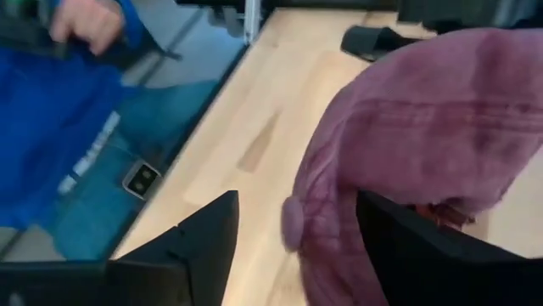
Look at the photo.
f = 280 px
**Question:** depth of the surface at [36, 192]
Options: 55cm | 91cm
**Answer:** 55cm

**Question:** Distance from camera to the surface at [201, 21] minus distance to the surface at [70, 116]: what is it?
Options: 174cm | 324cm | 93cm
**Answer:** 174cm

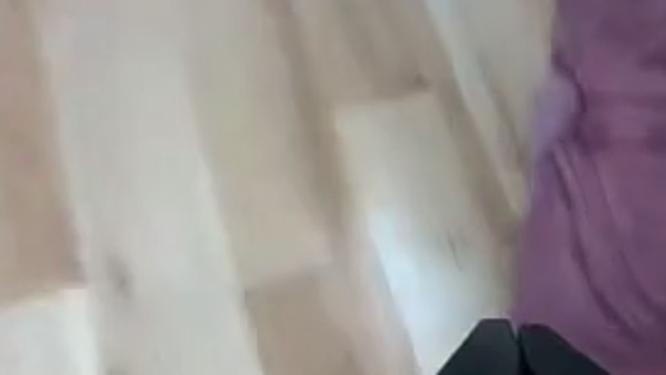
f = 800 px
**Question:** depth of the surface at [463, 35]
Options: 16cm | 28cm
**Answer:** 28cm

